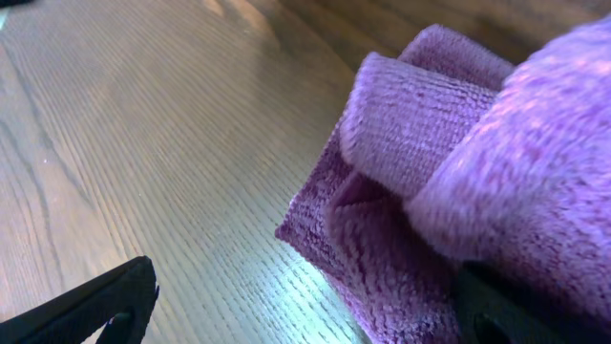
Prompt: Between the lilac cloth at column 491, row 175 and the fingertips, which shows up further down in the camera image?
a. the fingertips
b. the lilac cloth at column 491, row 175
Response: a.

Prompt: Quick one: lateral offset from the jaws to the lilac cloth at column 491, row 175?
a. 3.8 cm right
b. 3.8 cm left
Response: a.

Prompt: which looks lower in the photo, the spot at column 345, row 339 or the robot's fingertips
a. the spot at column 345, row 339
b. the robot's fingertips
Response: a.

